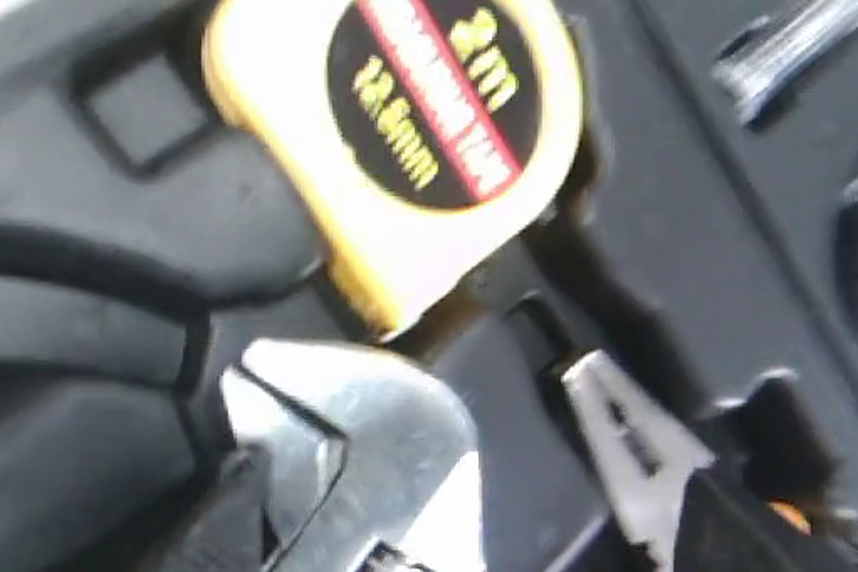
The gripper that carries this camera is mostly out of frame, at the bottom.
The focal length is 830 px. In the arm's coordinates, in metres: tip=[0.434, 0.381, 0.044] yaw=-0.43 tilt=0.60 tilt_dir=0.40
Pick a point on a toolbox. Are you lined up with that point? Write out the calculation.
Toolbox: pixel (113, 239)
Spot straight below the gripper: (399, 520)
Offset right in the picture: about -0.047 m
Offset up in the picture: about 0.045 m
Picture right, in the arm's axes = (cos(yaw), sin(yaw)) = (cos(-0.43), sin(-0.43)) = (0.909, -0.417)
Picture up, in the arm's axes = (-sin(yaw), cos(yaw)) = (0.417, 0.909)
Move = offset right * picture right + offset up * picture up = -0.047 * (0.909, -0.417) + 0.045 * (0.417, 0.909) = (-0.024, 0.061) m
New position = tip + move = (0.434, 0.381) + (-0.024, 0.061) = (0.410, 0.442) m
Distance to move = sqrt((-0.024)^2 + 0.061^2) = 0.066 m
Lined up (within 0.02 m)? 0.066 >= 0.02, so no
